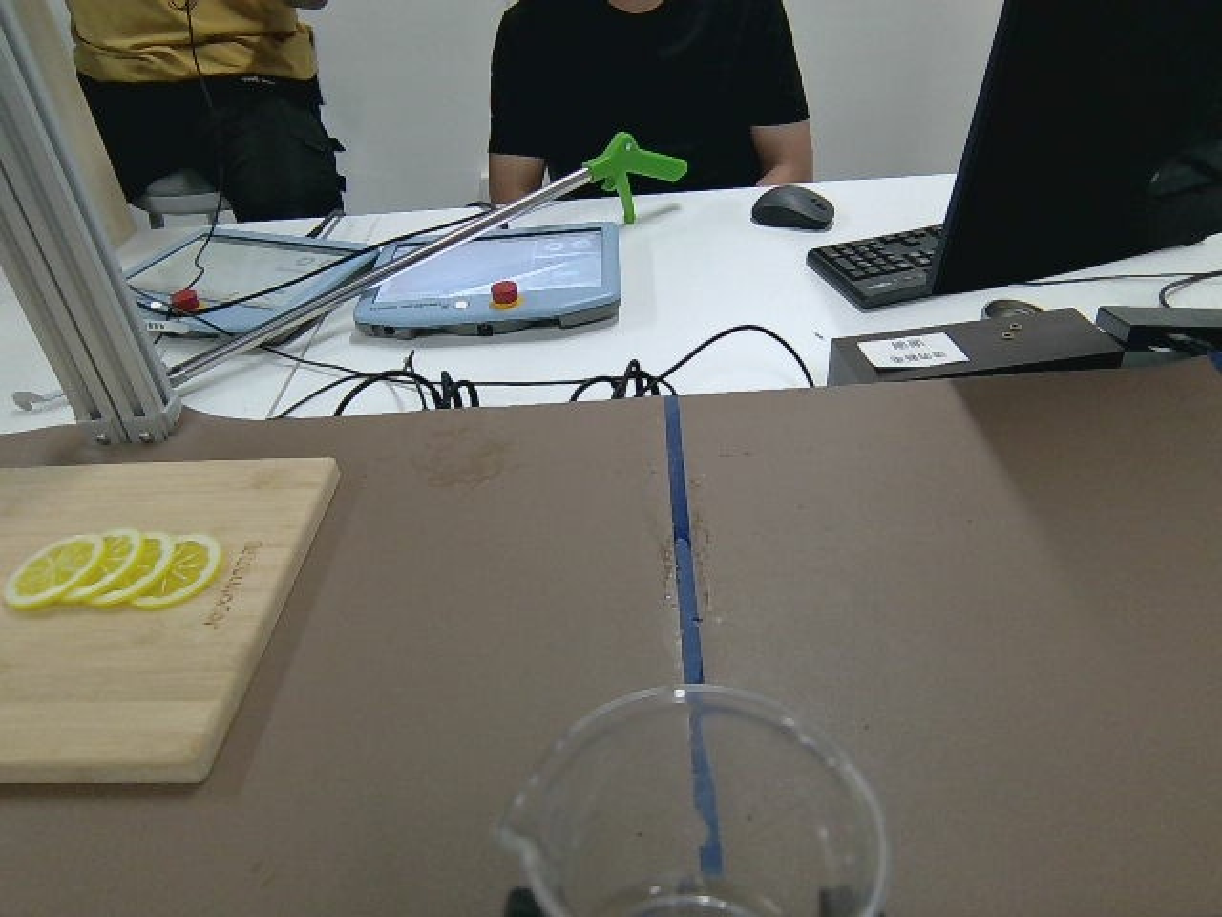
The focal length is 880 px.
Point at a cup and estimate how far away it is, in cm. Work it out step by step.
Pixel: (690, 801)
Opposite edges: (514, 800), (875, 800)
Size in the image = 875 - 514 = 361 px
Actual size ≈ 16.1 cm
Depth = focal length · actual size / size in the image = 880 · 16.1 / 361 = 39.2 cm
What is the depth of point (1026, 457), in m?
0.579
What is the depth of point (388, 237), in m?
1.216
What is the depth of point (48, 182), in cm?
53.6
